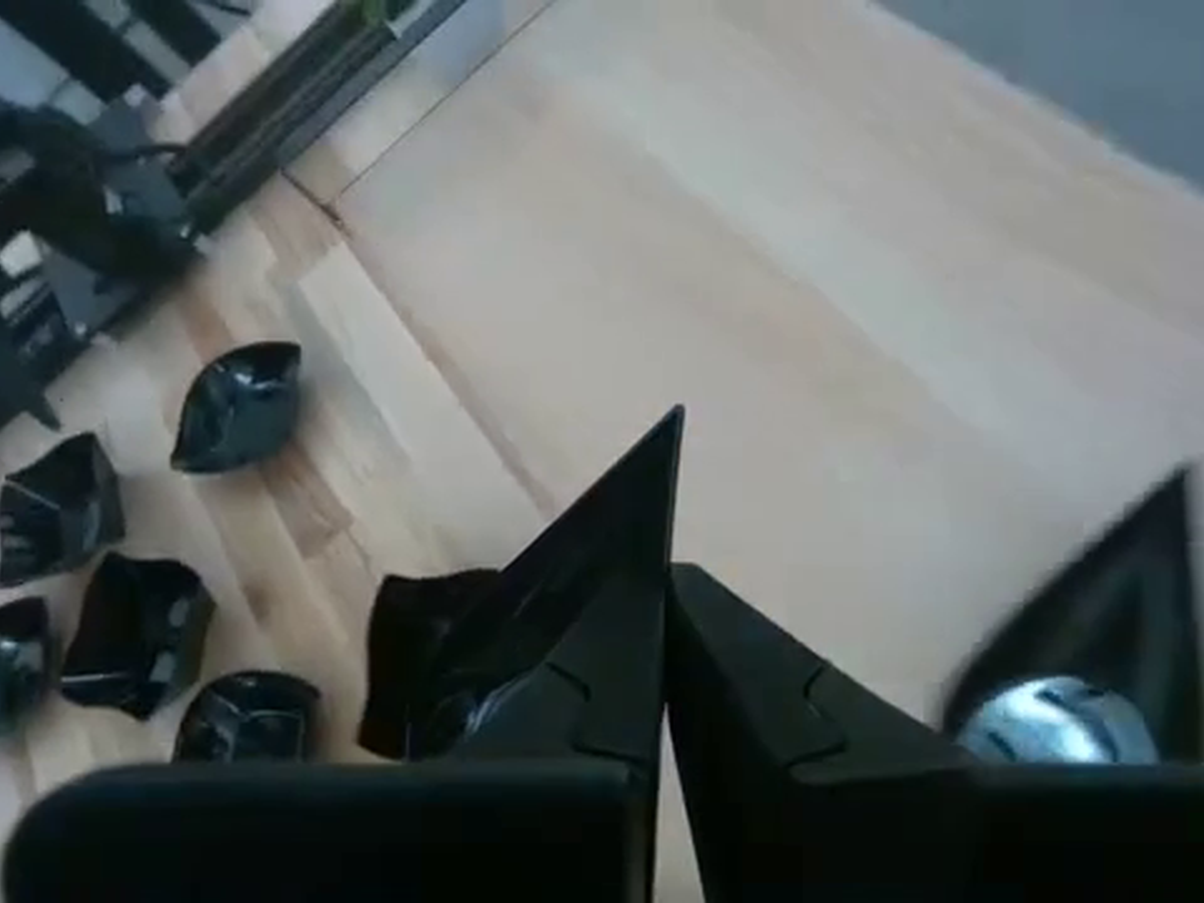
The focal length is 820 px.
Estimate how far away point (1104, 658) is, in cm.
17.9
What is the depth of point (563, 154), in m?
0.308
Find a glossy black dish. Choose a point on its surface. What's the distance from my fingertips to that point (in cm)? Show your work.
Where the fingertips would meet: at (659, 594), depth ~ 10.9 cm
Glossy black dish: at (134, 660), depth ~ 46.0 cm
Ahead = object depth - fingertip depth = 46.0 - 10.9 = 35.1 cm
Right of the fingertips ~ -26.5 cm
Down from the fingertips ~ 9.9 cm
Total distance = sqrt(ahead**2 + right**2 + down**2) = sqrt(35.1**2 + (-26.5)**2 + 9.9**2) = 45.1 cm
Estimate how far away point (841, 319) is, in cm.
24.4
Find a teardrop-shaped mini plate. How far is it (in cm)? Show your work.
Location: (244, 397)
Edges: (235, 349), (235, 467)
Apparent size = 467 - 349 = 118 px
Real size ~ 7.5 cm
Distance from the camera = focal length * real size / apparent size = 820 * 7.5 / 118 = 52.1 cm
